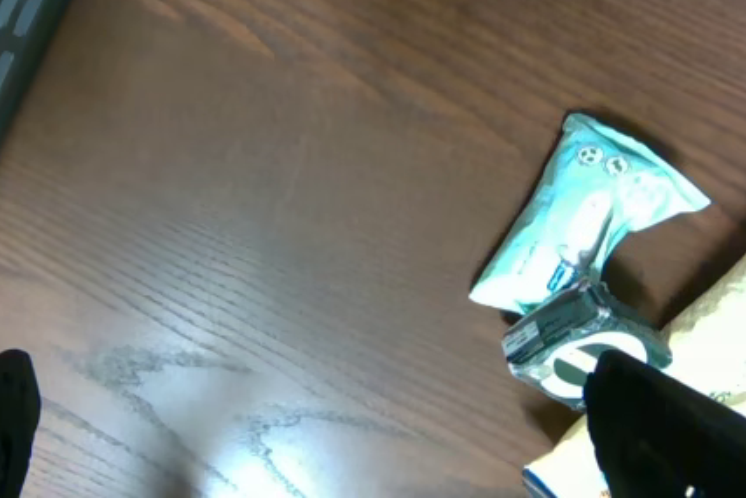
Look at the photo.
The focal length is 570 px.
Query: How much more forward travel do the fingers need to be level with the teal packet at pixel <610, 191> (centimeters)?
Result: 20.7 centimetres from the fingertips.
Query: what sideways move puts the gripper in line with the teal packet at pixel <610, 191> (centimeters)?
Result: Maybe 16.8 centimetres to the right.
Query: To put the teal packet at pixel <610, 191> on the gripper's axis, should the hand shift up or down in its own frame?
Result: It's down.
